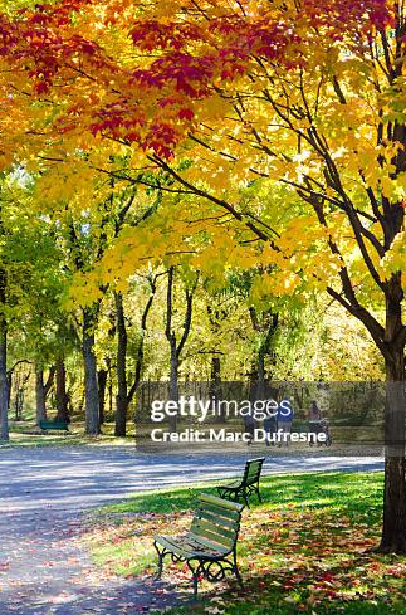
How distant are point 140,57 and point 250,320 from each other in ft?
91.6

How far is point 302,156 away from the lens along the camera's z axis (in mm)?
8280

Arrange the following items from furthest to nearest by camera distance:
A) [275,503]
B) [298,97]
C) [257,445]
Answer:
1. [257,445]
2. [275,503]
3. [298,97]

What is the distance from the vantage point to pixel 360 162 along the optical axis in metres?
8.52

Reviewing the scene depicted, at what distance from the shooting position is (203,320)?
4002 cm

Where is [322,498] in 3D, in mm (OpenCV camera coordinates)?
(2155, 3447, 14151)

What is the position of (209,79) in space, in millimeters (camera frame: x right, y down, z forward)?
(59, -2129, 7241)

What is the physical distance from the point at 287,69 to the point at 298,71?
1157 millimetres

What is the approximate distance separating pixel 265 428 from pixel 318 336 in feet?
14.6

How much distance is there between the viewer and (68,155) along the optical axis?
29.6ft

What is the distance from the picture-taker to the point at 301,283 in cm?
1039

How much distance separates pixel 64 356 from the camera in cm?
3913

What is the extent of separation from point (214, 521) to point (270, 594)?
48.2 inches

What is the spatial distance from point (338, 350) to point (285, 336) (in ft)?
13.2

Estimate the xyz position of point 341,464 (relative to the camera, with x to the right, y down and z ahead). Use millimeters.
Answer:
(4001, 4544, 22669)

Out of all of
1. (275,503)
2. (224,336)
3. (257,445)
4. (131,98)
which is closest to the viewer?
(131,98)

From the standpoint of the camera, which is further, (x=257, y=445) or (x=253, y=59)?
(x=257, y=445)

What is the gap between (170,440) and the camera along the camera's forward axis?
1318 inches

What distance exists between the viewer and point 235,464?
22.8 m

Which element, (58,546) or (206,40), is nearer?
(206,40)

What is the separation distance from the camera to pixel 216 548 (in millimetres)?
8239

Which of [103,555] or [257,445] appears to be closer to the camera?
[103,555]

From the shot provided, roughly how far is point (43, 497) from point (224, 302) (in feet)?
71.6
